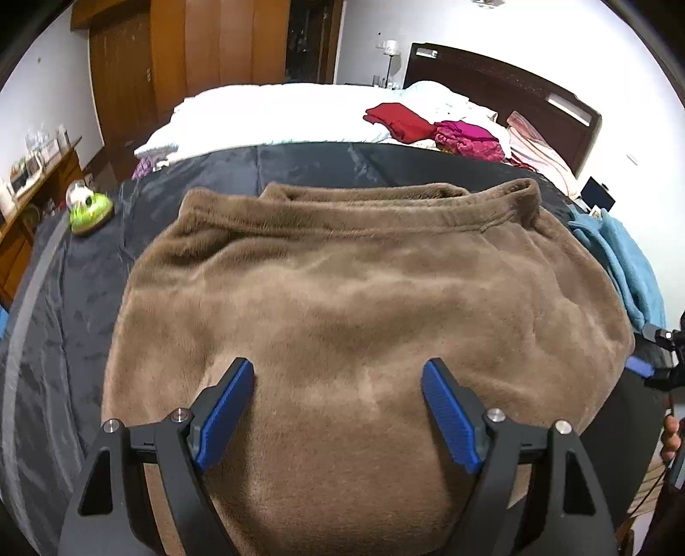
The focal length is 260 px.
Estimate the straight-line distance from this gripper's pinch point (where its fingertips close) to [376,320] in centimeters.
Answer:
3.3

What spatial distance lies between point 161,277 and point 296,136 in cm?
81.5

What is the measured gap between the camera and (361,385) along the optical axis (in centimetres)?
12.2

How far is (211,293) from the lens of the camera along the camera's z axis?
0.157 m

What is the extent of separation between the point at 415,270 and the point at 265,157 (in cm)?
29.5

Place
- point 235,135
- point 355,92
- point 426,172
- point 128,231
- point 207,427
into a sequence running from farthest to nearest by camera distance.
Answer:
point 355,92, point 235,135, point 426,172, point 128,231, point 207,427

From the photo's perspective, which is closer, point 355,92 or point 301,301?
point 301,301

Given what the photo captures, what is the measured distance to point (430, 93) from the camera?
4.205ft

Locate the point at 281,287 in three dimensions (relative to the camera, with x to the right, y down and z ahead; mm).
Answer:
(-35, -2, 163)

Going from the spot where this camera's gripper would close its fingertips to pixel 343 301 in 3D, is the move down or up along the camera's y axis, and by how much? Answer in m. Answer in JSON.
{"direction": "up", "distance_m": 0.028}

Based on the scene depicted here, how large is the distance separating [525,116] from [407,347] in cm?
183.3

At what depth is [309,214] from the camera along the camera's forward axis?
201mm

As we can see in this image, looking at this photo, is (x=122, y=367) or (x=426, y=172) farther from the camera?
(x=426, y=172)

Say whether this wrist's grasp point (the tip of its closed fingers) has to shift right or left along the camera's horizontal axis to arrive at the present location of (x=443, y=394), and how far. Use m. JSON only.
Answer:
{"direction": "right", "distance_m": 0.041}

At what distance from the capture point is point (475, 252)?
204mm

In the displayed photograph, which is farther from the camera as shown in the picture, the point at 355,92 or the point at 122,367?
the point at 355,92

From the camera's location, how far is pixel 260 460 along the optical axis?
0.299 ft

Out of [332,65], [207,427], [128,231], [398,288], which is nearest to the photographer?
[207,427]

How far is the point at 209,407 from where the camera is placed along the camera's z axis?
0.075 meters

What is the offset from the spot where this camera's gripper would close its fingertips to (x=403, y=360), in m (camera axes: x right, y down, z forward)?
(0.035, 0.002, 0.001)

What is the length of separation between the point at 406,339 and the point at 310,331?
0.177 ft

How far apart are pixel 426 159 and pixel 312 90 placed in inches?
51.98

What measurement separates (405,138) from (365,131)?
6.98 inches

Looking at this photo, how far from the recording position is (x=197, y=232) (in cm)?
17.7

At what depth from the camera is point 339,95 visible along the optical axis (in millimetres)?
1204

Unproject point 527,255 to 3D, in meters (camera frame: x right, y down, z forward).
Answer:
(0.184, -0.034, 0.202)

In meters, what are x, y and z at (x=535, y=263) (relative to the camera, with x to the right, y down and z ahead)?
(0.186, -0.025, 0.192)
